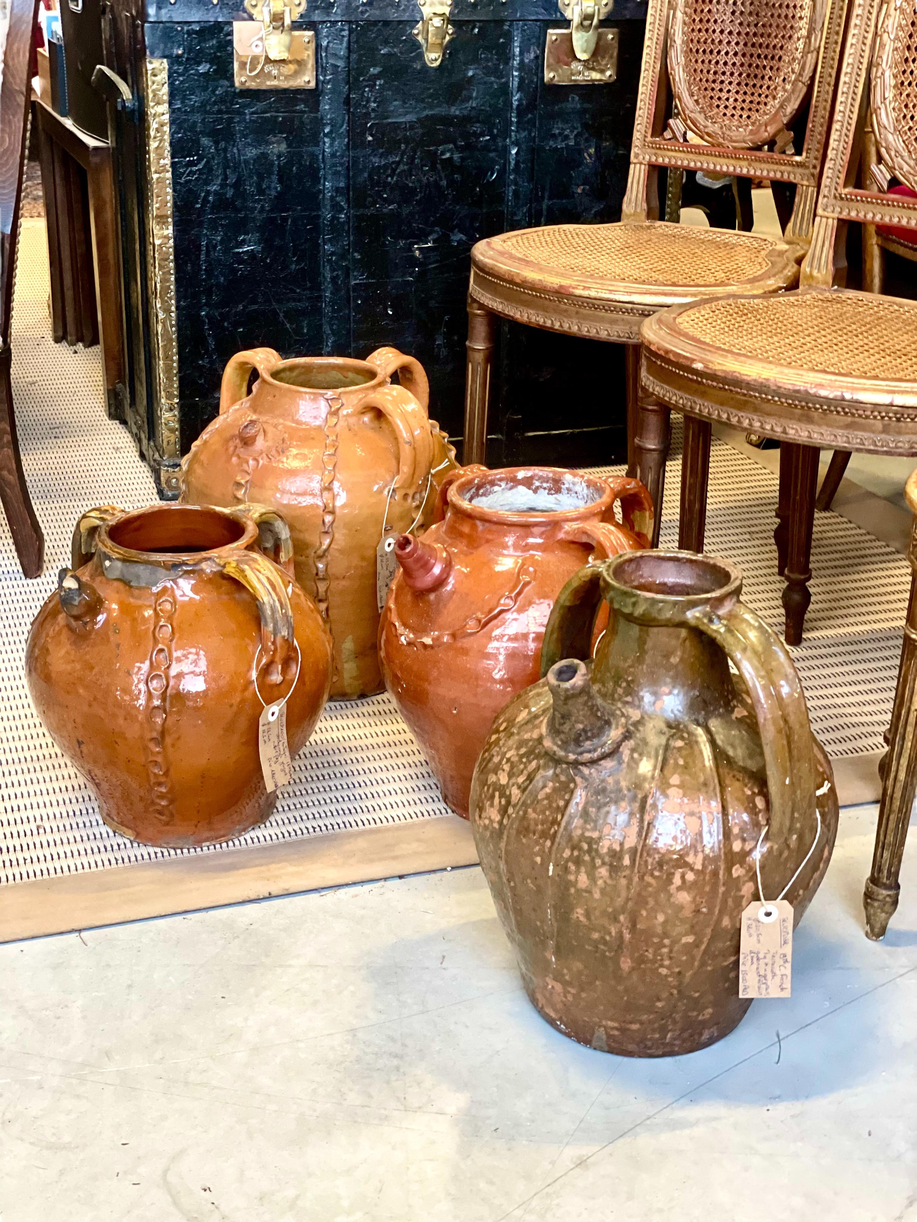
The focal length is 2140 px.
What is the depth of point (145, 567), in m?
1.849
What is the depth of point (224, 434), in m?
2.120
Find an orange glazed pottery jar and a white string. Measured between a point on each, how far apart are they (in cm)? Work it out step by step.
Orange glazed pottery jar: at (492, 599), depth ≈ 188.0 cm
White string: at (800, 869), depth ≈ 161.4 cm
Offset across the image ≈ 30.7 cm
Depth offset = 188.0 − 161.4 = 26.6 cm
Total distance = √(offset across the image² + depth offset²) = √(30.7² + 26.6²) = 40.6 cm
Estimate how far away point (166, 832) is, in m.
1.923
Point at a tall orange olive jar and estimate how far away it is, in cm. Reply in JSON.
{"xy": [328, 475], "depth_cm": 206.3}
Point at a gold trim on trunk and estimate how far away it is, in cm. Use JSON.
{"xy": [163, 258], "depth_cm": 253.7}
